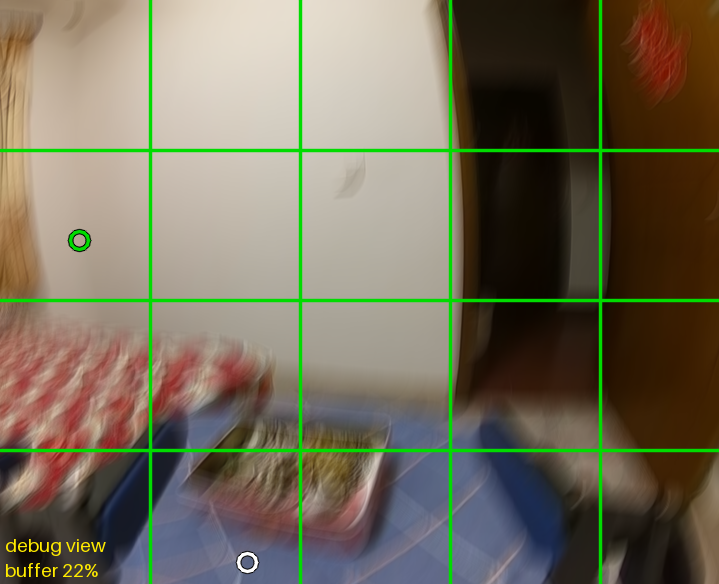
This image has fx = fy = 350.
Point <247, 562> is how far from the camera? ~0.24m
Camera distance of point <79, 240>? ~1.84m
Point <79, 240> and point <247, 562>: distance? ~2.50m
